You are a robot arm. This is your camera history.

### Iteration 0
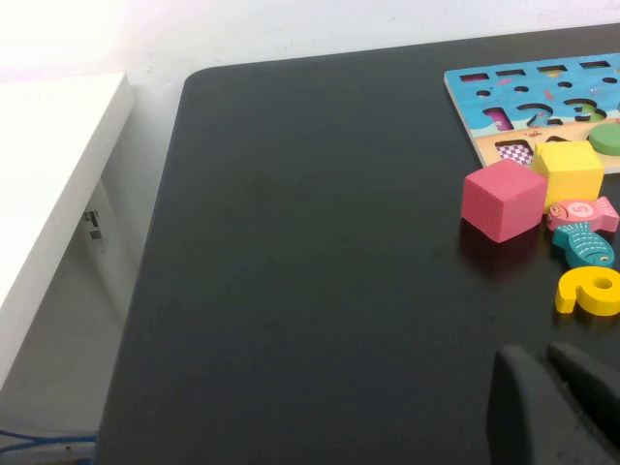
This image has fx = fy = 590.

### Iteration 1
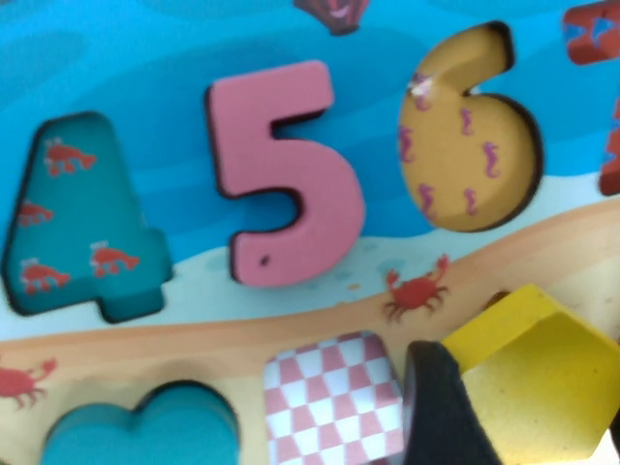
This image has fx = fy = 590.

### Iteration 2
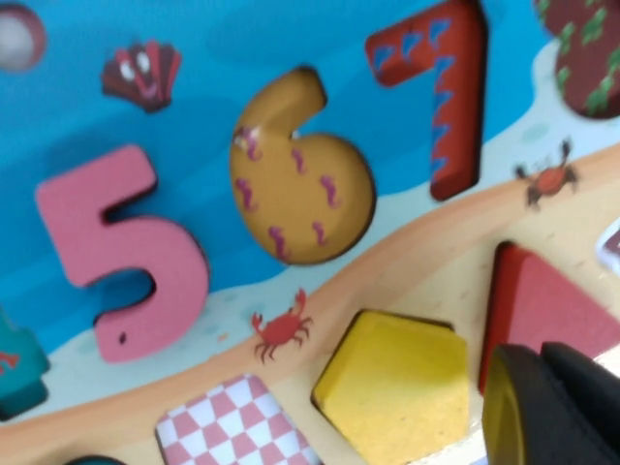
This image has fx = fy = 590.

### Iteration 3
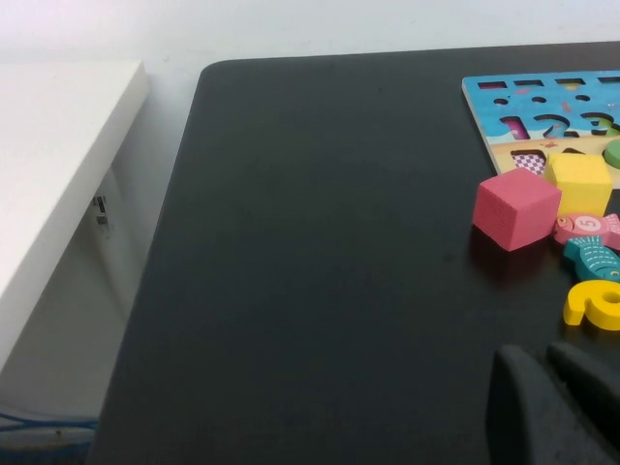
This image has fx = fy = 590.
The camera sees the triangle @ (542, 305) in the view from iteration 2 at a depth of 5.6 inches.
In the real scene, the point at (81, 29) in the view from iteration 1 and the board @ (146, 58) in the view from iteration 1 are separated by 0.5 inches, point to point.
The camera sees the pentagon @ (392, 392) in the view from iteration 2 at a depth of 5.4 inches.
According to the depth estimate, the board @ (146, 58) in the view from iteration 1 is 4.4 inches from the camera.
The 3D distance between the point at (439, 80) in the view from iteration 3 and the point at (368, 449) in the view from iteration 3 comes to 16.5 inches.
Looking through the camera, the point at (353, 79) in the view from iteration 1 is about 4.7 inches away.
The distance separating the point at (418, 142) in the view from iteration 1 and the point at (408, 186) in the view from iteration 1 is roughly 0.4 inches.
